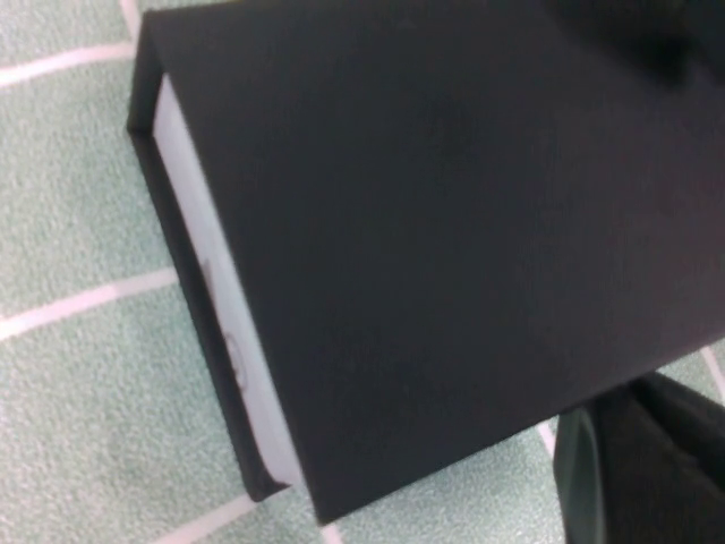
> Which is closer to the camera if you compare pixel x=110, y=315 and pixel x=252, y=345? Use a full sentence.
Of pixel x=252, y=345 and pixel x=110, y=315, the one nearer the lens is pixel x=252, y=345.
> What's the depth of pixel x=192, y=137 in this frame? Give it in cm. Use a full sentence.
The estimated depth of pixel x=192, y=137 from the camera is 9.4 centimetres.
> How far away does pixel x=385, y=150 sit from the point where this was shot? Give it in cm. Tell me briefly.
Judging by eye, pixel x=385, y=150 is 10.0 centimetres from the camera.
> Give me the depth of pixel x=393, y=388. Give it in cm. Tell me briefly.
The distance from the camera to pixel x=393, y=388 is 9.1 centimetres.
> Please tell me the depth of pixel x=666, y=345 as seen from the camera. Give it in cm. Tell me briefly.
From the lens, pixel x=666, y=345 is about 10.6 centimetres away.
> please estimate depth for pixel x=611, y=374
Give it in cm. Use a full sentence.
From the viewpoint of this photo, pixel x=611, y=374 is 10.1 centimetres away.
> Determine the distance from pixel x=110, y=315 to pixel x=385, y=150. Give it in cm. Tell me briefly.
The distance of pixel x=110, y=315 from pixel x=385, y=150 is about 5.7 centimetres.
> What is the direct line distance between pixel x=393, y=388 and pixel x=192, y=137? Give it in cm. Use a full sentence.
The direct distance between pixel x=393, y=388 and pixel x=192, y=137 works out to 4.4 centimetres.
